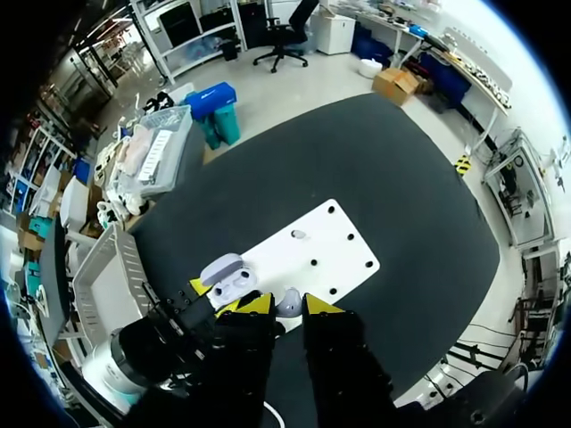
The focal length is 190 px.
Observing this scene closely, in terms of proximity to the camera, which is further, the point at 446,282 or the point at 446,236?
the point at 446,236

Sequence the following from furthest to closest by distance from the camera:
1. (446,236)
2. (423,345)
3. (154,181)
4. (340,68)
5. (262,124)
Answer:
1. (340,68)
2. (262,124)
3. (154,181)
4. (446,236)
5. (423,345)

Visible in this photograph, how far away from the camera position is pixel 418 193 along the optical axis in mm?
352

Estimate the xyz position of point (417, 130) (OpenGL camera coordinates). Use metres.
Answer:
(0.369, 0.270, -0.403)

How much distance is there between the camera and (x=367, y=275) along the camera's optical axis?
0.307 m

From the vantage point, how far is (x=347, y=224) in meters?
0.333

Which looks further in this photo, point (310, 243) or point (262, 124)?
point (262, 124)

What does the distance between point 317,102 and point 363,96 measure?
4.004ft

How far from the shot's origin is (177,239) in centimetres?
35.2

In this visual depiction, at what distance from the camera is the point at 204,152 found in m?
0.715

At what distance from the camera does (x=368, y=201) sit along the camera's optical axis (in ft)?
1.156

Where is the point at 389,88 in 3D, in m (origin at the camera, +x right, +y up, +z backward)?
(1.015, 1.376, -1.343)

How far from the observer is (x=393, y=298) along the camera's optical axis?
29.9 centimetres

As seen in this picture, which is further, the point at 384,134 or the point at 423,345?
the point at 384,134

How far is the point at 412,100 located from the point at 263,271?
93.44 inches

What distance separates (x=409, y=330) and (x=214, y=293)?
36.4 cm

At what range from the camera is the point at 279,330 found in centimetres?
26.1

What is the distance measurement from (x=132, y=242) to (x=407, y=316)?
63.5cm

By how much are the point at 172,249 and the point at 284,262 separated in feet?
0.800

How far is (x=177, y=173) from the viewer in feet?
1.802

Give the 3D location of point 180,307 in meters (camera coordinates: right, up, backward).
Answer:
(-0.121, -0.093, -0.169)

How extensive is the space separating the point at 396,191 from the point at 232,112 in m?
1.168

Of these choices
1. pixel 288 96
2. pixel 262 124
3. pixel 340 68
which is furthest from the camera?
pixel 340 68
